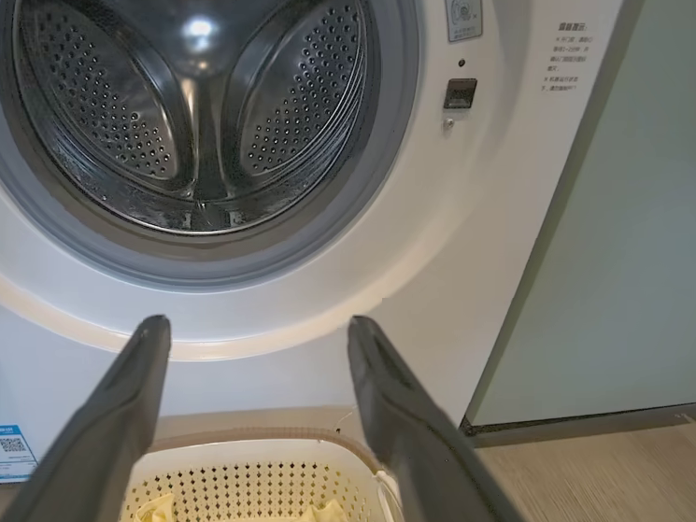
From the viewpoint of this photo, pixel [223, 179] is 42 cm away.
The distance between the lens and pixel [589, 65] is 36 cm.
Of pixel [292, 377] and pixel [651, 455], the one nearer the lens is pixel [292, 377].
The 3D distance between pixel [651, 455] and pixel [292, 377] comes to 56 cm.
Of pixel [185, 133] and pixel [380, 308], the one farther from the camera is pixel [380, 308].
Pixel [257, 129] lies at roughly 40 cm from the camera.
